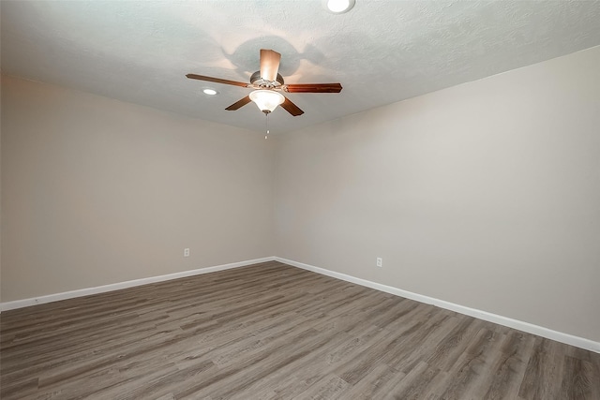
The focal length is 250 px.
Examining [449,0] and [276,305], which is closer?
[449,0]

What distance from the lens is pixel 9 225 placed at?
2.74 m

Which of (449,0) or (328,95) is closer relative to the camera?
(449,0)

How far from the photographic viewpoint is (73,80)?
9.30ft

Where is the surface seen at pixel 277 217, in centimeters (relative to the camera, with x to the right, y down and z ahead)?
(-45, 37, 518)

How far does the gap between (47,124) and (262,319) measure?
3358 mm

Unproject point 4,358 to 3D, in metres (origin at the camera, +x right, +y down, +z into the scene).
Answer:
(-2.25, 1.20, 1.91)

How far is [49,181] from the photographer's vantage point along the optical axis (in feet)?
9.68

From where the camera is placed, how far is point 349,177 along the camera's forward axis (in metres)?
3.98

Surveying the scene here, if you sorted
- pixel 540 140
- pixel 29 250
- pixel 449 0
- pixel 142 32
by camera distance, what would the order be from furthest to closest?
1. pixel 29 250
2. pixel 540 140
3. pixel 142 32
4. pixel 449 0

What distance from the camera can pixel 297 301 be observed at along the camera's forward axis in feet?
10.2

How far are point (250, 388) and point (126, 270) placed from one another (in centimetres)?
279

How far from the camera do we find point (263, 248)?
16.7ft

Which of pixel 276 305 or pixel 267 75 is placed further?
pixel 276 305

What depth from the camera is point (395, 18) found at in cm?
181

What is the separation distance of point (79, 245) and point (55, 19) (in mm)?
2482

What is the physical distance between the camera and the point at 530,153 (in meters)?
2.45

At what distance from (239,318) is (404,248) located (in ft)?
7.29

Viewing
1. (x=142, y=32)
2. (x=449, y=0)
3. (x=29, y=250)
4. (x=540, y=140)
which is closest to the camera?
(x=449, y=0)

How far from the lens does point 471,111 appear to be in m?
2.80

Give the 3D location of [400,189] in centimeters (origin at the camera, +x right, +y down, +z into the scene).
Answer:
(136, -14, 338)

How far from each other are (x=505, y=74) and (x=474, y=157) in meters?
0.87

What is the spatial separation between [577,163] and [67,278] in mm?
5525
